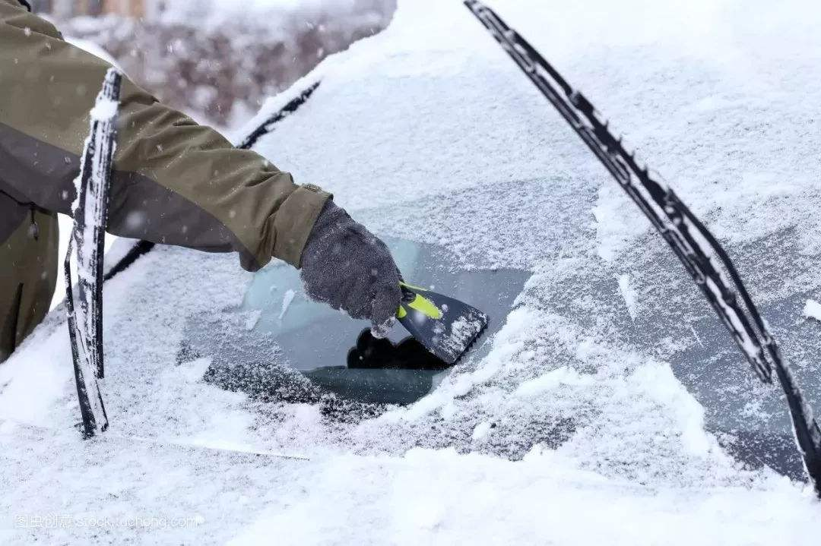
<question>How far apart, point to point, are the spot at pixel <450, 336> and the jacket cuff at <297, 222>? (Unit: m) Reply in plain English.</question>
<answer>About 0.21 metres apart.</answer>
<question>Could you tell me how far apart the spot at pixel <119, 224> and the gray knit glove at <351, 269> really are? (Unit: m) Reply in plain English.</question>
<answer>My estimate is 0.27 metres.</answer>
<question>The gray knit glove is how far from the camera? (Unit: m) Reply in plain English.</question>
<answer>About 1.34 metres.</answer>
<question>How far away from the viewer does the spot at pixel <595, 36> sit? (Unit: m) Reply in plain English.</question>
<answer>Estimated at 1.61 metres.</answer>
